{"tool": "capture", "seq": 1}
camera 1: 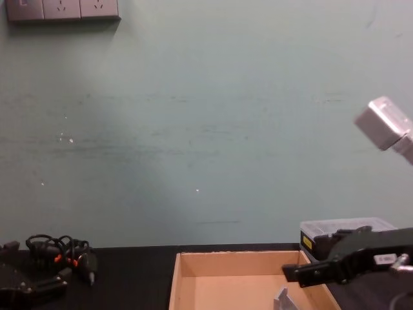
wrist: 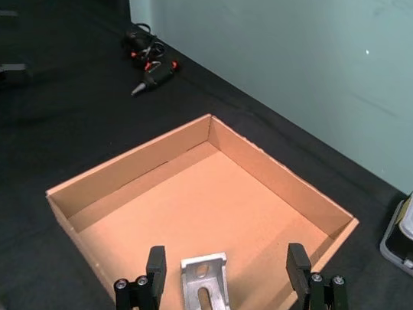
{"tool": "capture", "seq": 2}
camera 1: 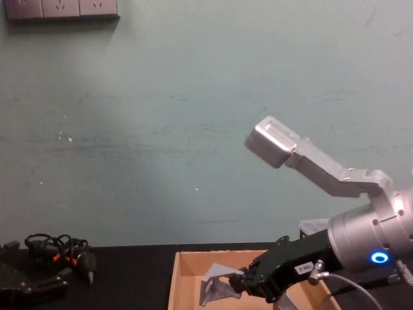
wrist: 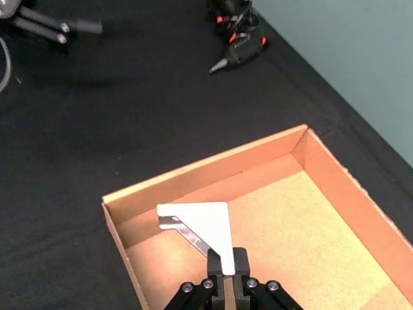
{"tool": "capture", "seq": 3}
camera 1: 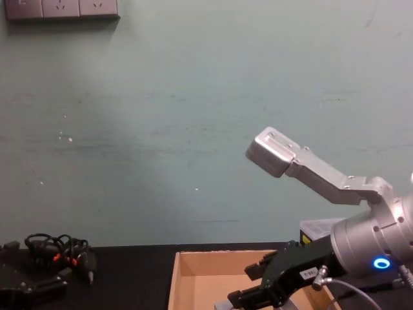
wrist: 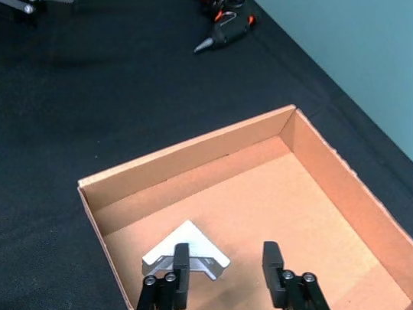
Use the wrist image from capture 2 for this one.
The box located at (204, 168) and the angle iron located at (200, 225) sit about 3.9 in from each other.
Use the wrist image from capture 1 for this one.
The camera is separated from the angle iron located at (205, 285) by 9.6 in.
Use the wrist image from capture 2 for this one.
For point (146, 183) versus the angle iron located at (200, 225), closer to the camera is the angle iron located at (200, 225).
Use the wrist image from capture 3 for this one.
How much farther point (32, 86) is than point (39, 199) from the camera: 2.2 in.
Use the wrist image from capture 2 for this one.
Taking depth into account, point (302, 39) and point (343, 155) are 21.4 in apart.
